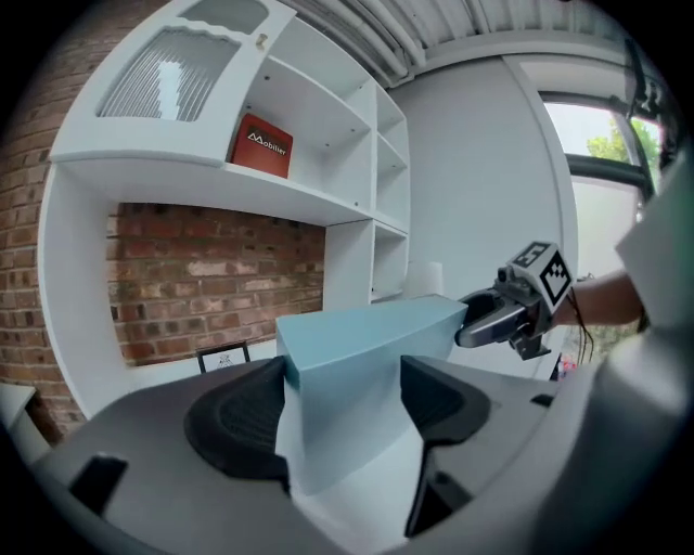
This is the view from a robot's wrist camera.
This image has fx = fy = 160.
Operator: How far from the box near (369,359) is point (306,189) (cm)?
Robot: 33.4
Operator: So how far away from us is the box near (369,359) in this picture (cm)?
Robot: 8.2
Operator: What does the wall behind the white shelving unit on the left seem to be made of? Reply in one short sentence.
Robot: It seems to be made of bricks.
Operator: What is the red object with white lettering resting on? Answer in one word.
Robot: Shelf
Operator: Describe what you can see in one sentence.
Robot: My gripper is holding a pale blue object in front of a white shelving unit against a brick wall, while a second gripper with a black-and-white marker on it reaches in from the right.
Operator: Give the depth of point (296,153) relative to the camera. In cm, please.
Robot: 51.1
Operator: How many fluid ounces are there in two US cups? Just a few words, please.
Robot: 16 US fluid ounces
